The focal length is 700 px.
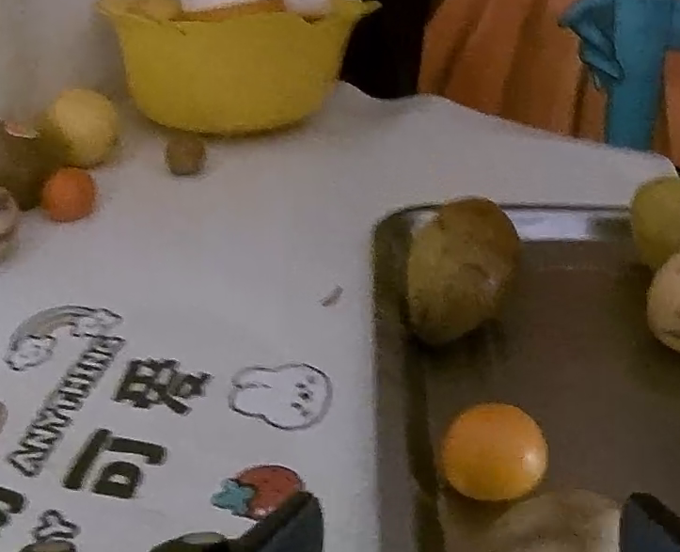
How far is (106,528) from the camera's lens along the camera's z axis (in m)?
0.213

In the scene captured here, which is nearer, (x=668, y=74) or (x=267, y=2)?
(x=267, y=2)

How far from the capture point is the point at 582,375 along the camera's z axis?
0.291 meters

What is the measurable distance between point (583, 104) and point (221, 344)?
0.670 meters

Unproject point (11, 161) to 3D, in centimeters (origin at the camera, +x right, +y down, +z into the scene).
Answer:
(-20.5, -7.3, 39.5)

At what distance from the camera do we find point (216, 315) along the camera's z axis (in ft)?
1.070

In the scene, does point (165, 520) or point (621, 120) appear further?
point (621, 120)

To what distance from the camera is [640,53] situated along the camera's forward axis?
2.524ft

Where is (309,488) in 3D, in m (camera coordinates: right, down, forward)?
(-0.012, 0.073, 0.235)

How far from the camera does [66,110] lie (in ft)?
1.490

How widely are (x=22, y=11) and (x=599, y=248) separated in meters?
0.417

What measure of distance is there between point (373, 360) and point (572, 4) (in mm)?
643

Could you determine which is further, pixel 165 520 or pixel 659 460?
pixel 659 460

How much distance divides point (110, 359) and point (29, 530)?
9.7cm

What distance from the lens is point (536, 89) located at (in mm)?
827

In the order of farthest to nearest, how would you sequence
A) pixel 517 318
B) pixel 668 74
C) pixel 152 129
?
pixel 668 74, pixel 152 129, pixel 517 318

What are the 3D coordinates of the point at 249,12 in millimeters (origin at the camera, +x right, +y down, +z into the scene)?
(-72, -195, 492)

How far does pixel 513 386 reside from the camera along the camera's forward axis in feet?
0.938

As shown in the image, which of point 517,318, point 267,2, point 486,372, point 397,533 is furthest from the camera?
point 267,2

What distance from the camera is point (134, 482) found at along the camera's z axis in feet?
0.761

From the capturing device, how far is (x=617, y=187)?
0.496m

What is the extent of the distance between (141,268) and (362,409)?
0.513 ft

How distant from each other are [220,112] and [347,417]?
302mm
